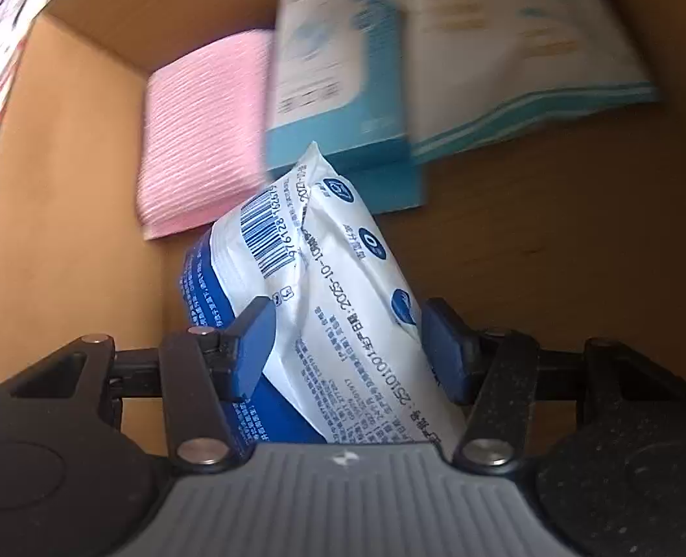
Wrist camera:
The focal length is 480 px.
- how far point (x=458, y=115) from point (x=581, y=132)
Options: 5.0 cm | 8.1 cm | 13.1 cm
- 5.0 cm
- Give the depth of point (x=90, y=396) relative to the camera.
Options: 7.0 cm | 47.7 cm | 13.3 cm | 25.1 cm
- 7.0 cm
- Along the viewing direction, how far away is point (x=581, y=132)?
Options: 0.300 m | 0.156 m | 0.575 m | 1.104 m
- 0.156 m
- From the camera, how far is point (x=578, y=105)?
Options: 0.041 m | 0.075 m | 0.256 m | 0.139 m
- 0.139 m
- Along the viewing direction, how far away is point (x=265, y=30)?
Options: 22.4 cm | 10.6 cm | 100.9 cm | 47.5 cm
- 22.4 cm
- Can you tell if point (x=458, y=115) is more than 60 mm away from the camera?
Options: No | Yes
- Yes
